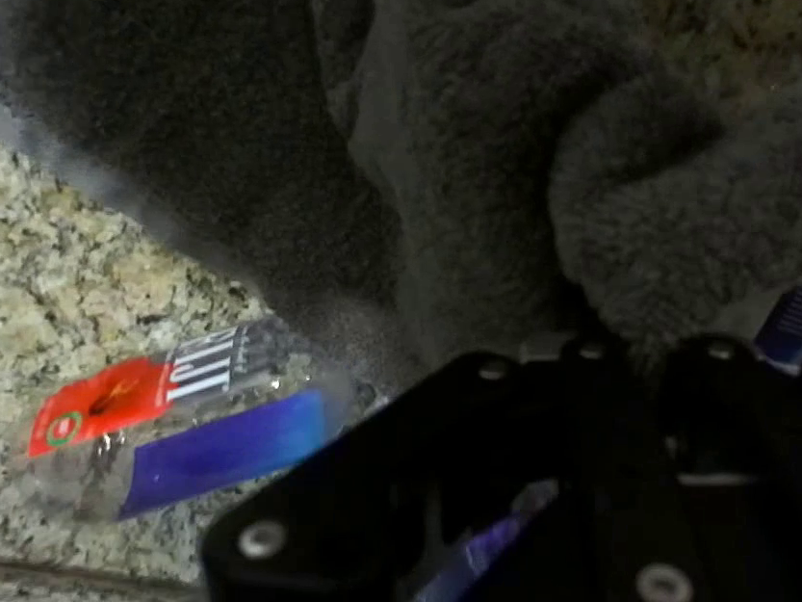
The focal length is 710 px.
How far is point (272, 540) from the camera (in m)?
0.083
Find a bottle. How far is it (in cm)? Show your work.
Position in the image: (243, 434)
Edges: (162, 352), (205, 492)
Span in pixels = sqrt((205 - 162)^2 + (492 - 352)^2) = 146 px
Real span ≈ 7.3 cm
Depth = focal length * real span / span in pixels = 710 * 7.3 / 146 = 35.5 cm
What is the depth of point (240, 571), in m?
0.078
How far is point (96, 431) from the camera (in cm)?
30.8
